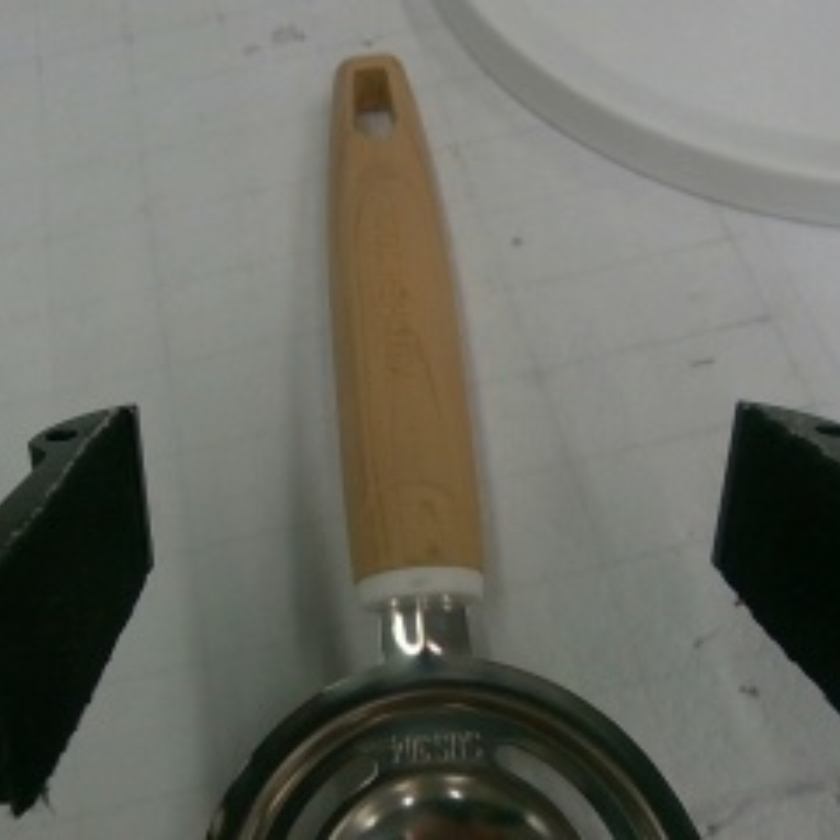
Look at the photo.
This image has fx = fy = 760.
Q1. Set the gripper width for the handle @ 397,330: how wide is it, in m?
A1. 0.023 meters

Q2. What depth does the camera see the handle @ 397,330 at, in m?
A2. 0.132 meters

